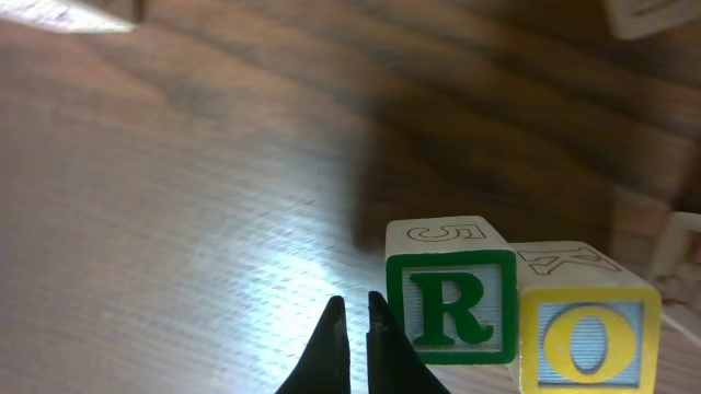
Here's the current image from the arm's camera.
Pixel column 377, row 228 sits 11.4 centimetres from the camera.
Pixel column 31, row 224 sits 13.1 centimetres from the camera.
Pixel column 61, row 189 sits 12.7 centimetres from the camera.
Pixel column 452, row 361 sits 8.4 centimetres from the camera.
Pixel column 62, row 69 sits 11.8 centimetres from the camera.
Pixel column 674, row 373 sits 11.1 centimetres from the camera.
